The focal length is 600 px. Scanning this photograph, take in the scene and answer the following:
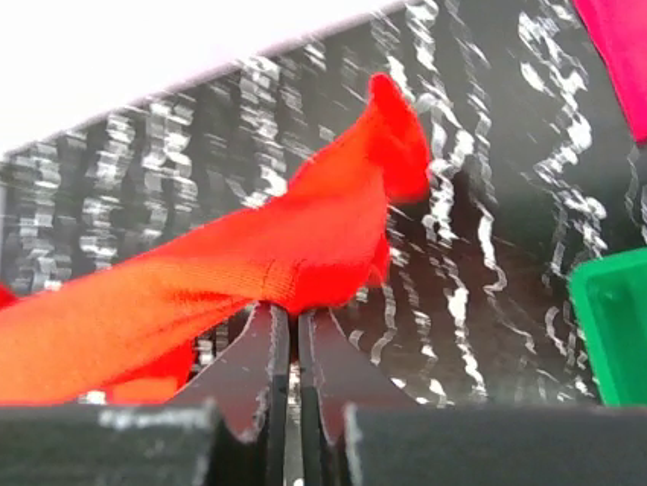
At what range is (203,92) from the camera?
0.784m

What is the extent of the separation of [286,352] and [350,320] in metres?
0.525

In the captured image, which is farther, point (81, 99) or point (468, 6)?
point (81, 99)

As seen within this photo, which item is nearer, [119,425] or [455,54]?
[119,425]

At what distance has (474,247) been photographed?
0.582m

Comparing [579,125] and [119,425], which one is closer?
[119,425]

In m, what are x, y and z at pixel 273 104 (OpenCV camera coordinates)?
(-0.062, -0.170, 0.726)

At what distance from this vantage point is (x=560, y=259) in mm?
544

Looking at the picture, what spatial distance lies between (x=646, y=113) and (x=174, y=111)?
56.4cm

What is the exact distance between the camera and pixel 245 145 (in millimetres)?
734

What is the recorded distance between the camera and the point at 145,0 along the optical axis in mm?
625

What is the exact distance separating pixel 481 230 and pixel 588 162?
0.113m

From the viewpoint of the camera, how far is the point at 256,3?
2.139 ft

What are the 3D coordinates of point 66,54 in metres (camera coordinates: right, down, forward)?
(-0.314, -0.231, 0.705)

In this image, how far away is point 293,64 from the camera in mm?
723

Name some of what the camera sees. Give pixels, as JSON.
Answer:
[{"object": "bunched red cloth", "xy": [311, 246]}]

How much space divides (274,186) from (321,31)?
0.650ft

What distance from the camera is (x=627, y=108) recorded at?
20.97 inches
